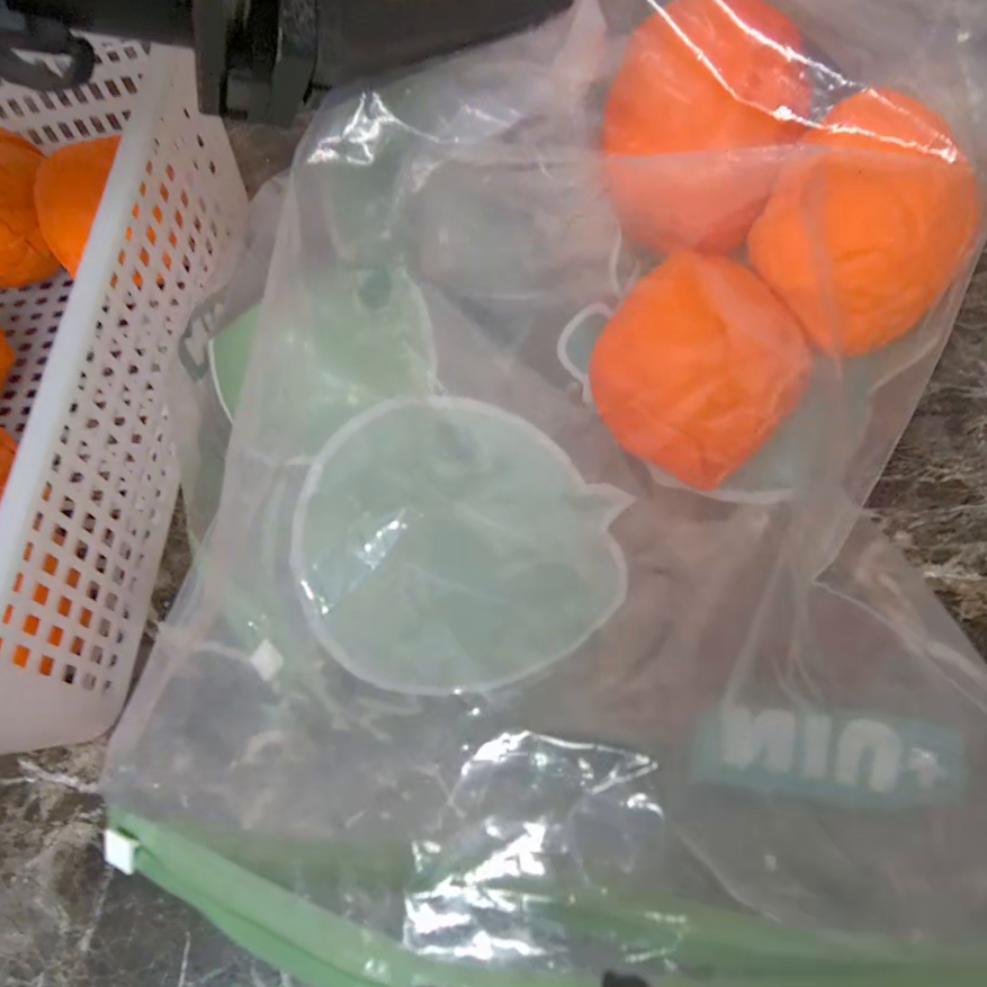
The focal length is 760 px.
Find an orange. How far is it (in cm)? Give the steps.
Location: (861, 241)
Opposite edges: (792, 310), (949, 129)
Apparent size = √((949 − 792)² + (310 − 129)²) = 240 px
True size ≈ 7.2 cm
Distance from the camera = focal length × true size / apparent size = 760 × 7.2 / 240 = 22.8 cm
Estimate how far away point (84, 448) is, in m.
0.28
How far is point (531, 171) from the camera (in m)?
0.20
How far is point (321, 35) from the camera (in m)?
0.18
